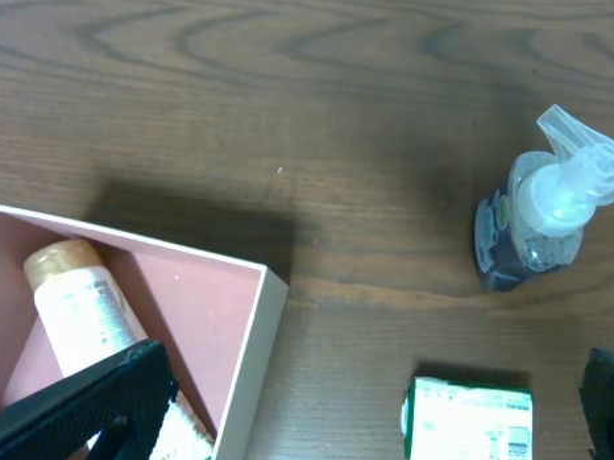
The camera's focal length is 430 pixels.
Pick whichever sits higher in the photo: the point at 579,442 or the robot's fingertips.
In the photo, the robot's fingertips appear higher than the point at 579,442.
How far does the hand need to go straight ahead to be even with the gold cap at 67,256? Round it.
That'd be 8 inches.
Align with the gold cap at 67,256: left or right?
Pretty sure it's left.
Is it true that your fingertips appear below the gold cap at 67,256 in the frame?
Yes.
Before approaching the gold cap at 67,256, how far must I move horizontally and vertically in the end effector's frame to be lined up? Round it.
Move 9 inches left and 3 inches down.
